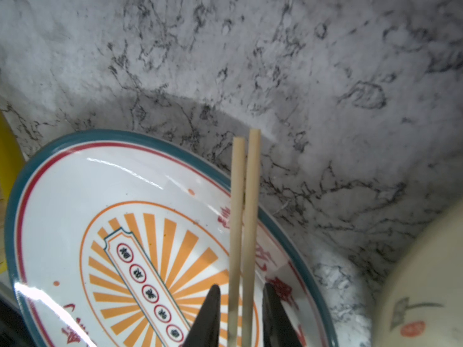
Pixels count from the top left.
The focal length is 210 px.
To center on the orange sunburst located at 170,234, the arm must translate left.
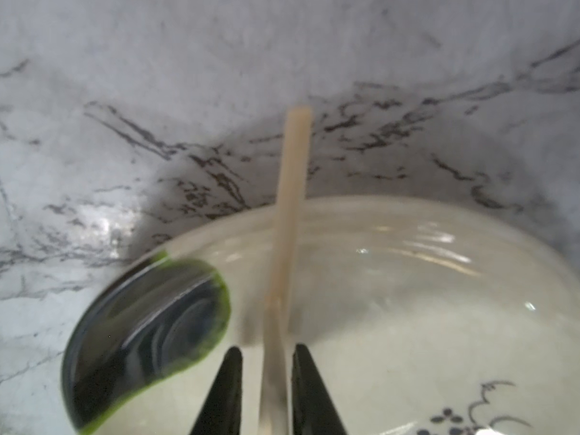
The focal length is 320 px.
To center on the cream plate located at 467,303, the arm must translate right.
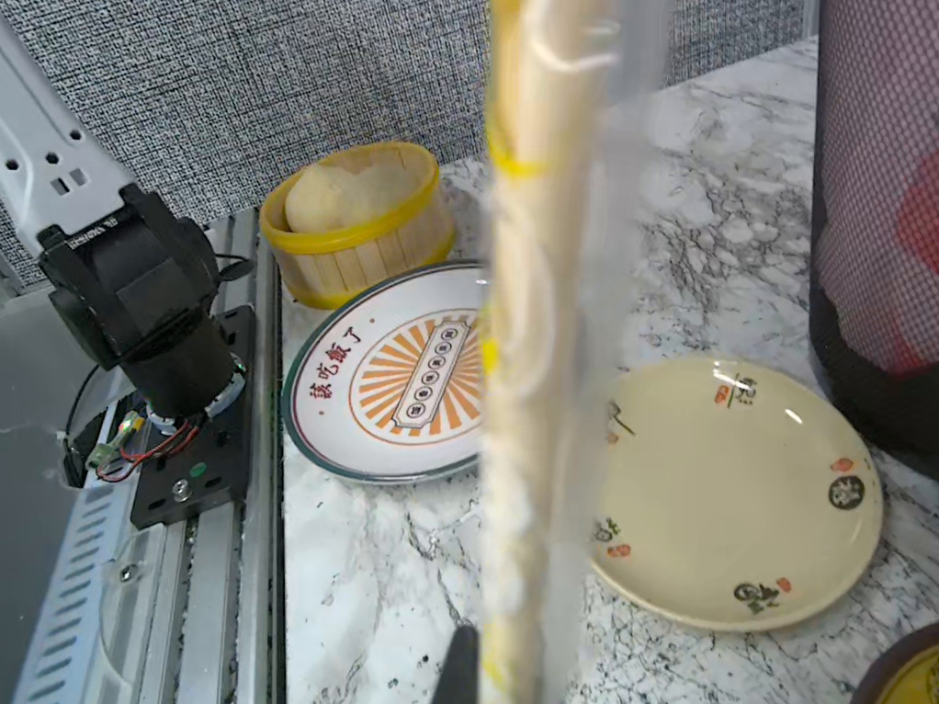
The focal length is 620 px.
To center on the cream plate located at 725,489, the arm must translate right.
